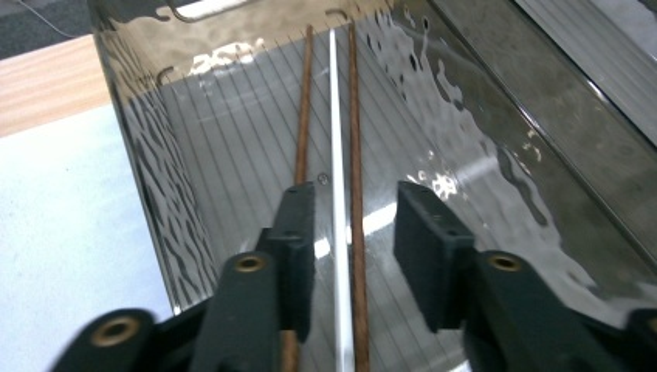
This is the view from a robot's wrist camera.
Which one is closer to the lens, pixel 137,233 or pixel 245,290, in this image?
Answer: Pixel 245,290
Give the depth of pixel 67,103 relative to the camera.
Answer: About 25.1 cm
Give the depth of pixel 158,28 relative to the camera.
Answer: About 21.4 cm
